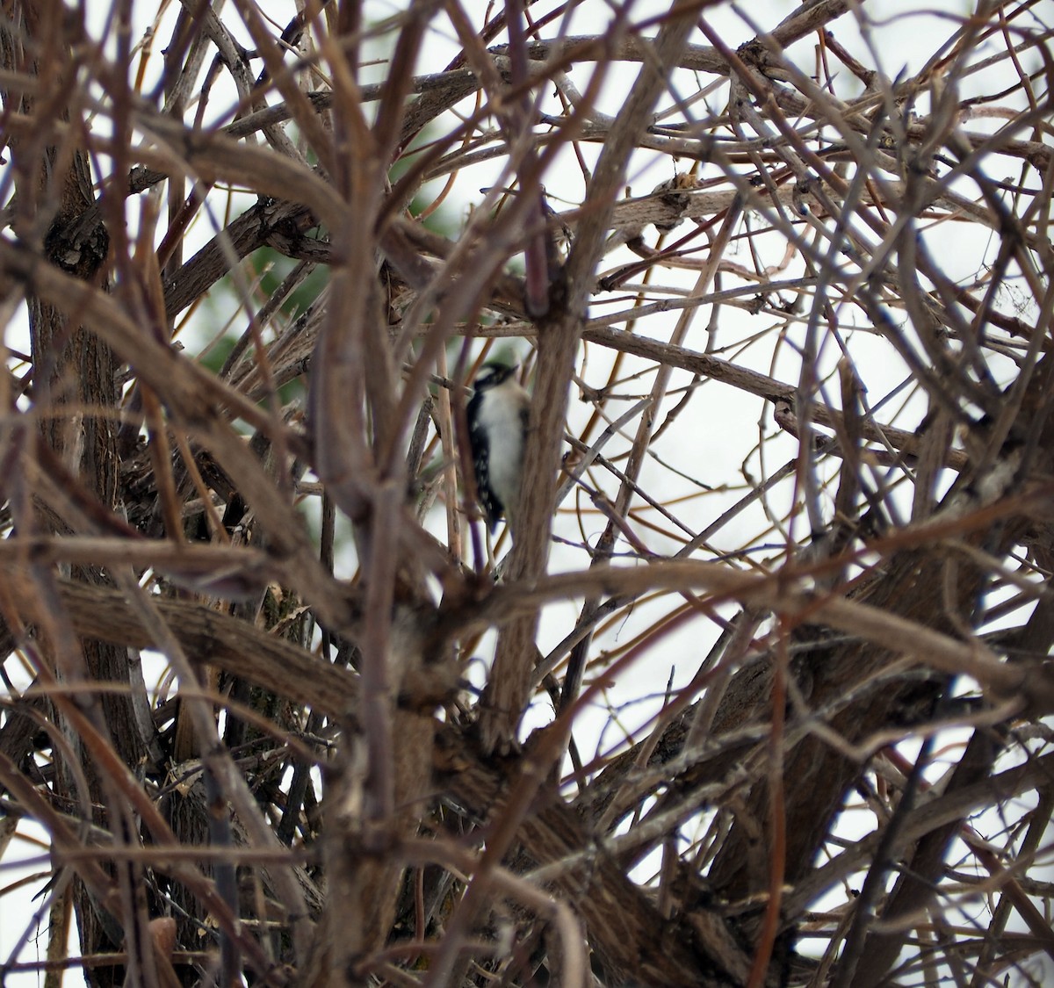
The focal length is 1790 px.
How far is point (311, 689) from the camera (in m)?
1.06
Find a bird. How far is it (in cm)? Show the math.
Location: (497, 438)
Endpoints: (494, 529), (497, 360)
Apparent span = sqrt((497 - 494)^2 + (529 - 360)^2) = 169 px
True span: about 14.5 cm
Distance = focal length * true span / apparent span = 1790 * 14.5 / 169 = 153.6 cm
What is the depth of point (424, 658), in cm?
100.9
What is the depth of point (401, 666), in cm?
100.0
